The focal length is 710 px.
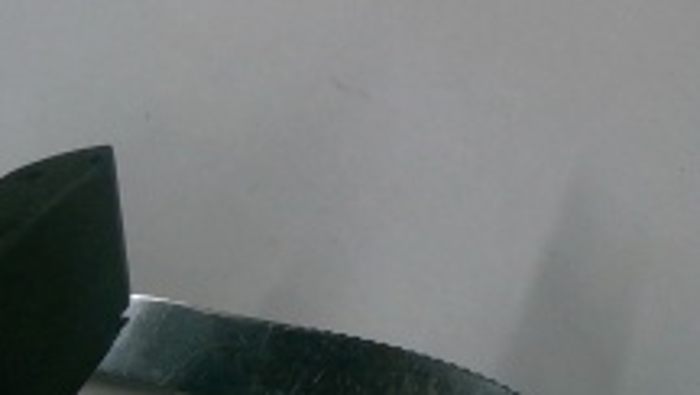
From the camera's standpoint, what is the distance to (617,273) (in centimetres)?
14.4

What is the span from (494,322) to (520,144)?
44mm

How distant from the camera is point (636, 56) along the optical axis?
0.588 ft

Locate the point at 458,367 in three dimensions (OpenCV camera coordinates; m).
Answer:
(0.020, 0.030, 0.129)

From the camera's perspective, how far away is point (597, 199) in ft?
0.50

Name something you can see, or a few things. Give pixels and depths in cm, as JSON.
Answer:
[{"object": "knife", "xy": [348, 373], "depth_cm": 12.6}]

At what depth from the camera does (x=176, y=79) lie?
15.7 cm

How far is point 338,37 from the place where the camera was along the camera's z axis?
0.17 meters

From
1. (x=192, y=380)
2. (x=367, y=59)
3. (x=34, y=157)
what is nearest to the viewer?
(x=192, y=380)

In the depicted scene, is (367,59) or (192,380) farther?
(367,59)

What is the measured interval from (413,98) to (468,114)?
0.044ft

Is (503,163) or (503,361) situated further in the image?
(503,163)

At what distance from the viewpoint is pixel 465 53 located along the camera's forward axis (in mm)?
172

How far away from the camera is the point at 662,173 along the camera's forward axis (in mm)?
159

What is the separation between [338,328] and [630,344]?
57mm

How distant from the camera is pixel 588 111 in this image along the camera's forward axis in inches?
6.56

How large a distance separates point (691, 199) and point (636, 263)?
0.03m

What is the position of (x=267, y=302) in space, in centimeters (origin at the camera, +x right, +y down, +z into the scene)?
(-1.5, 1.9, 13.3)
